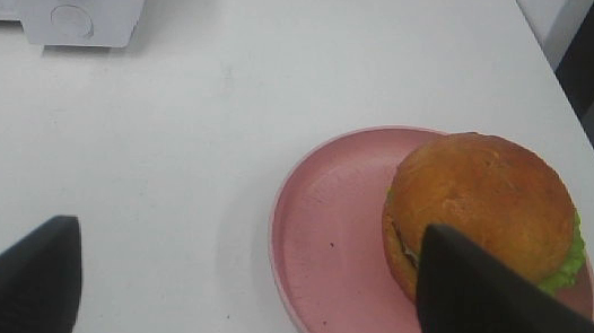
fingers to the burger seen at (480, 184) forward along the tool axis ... 17 centimetres
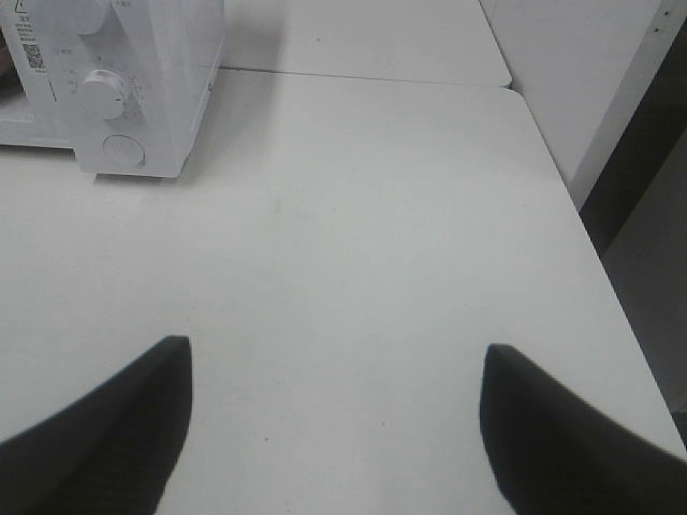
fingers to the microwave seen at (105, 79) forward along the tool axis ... 35 centimetres
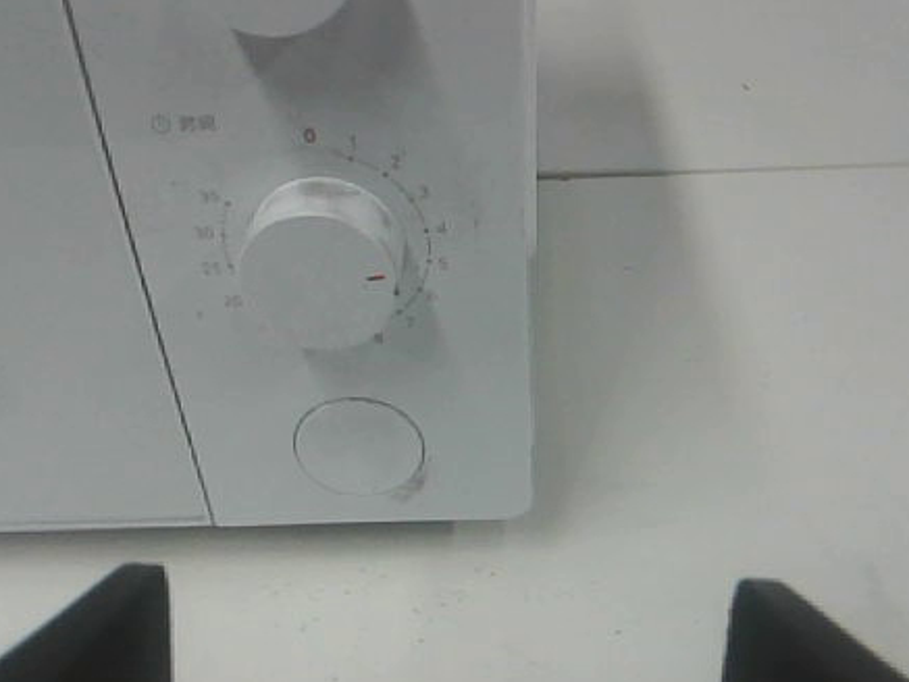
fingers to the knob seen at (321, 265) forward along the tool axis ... 12 centimetres
